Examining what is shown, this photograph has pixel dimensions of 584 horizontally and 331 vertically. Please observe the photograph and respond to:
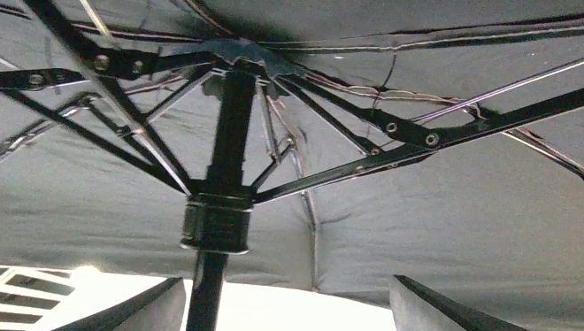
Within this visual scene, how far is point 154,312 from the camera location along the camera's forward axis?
0.11 metres

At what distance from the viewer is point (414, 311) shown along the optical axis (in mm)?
115

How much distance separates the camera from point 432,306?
0.10m

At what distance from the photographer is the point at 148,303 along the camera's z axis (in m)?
0.10
